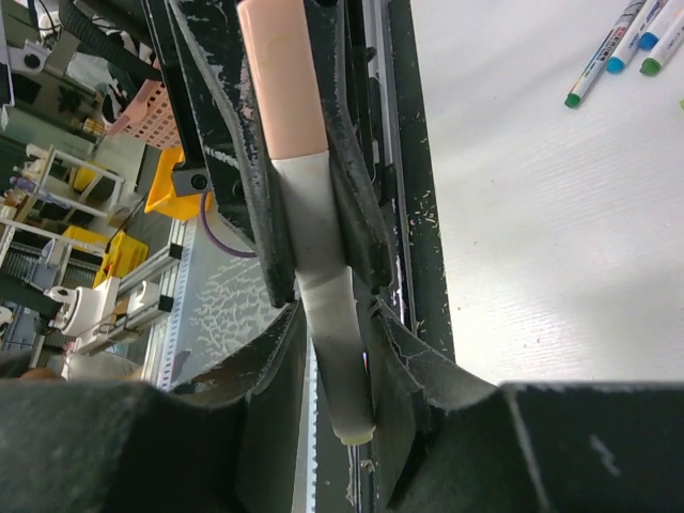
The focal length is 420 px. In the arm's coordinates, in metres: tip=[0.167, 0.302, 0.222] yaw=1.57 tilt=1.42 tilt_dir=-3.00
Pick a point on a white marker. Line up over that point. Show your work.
White marker: pixel (664, 20)
Where the gripper would land: (545, 383)
Error right in the image ≈ 0.141 m
Error up in the image ≈ 0.239 m
Image right, in the arm's axes = (cos(yaw), sin(yaw)) = (cos(1.57), sin(1.57)) = (0.001, 1.000)
Image up, in the arm's axes = (-sin(yaw), cos(yaw)) = (-1.000, 0.001)
Move = error right × image right + error up × image up = 0.141 × (0.001, 1.000) + 0.239 × (-1.000, 0.001) = (-0.239, 0.141) m
Target = tip + move = (0.167, 0.302) + (-0.239, 0.141) = (-0.072, 0.443) m
Length of the move = √((-0.239)² + 0.141²) = 0.277 m
Lined up already (within 0.02 m)? 0.277 ≥ 0.02, so no
